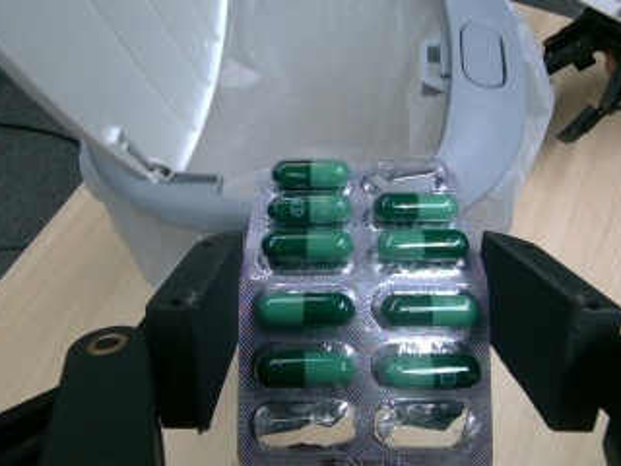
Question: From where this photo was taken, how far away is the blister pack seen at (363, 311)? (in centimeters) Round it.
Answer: 9 cm

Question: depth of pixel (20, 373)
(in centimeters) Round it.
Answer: 41 cm

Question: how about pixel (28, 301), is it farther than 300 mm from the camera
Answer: yes

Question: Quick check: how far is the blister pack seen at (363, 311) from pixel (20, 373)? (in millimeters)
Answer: 450 mm

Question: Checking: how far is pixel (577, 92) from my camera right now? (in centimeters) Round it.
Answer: 48 cm

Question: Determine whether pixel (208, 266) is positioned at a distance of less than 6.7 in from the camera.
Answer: yes

